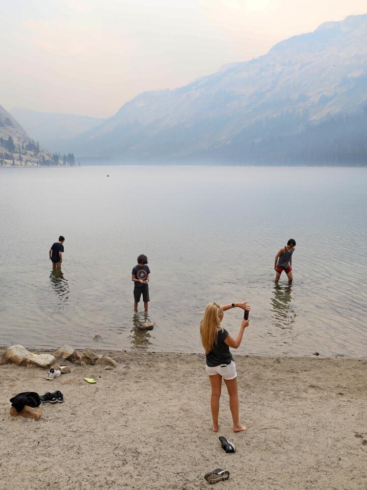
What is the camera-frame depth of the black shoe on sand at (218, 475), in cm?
649.2
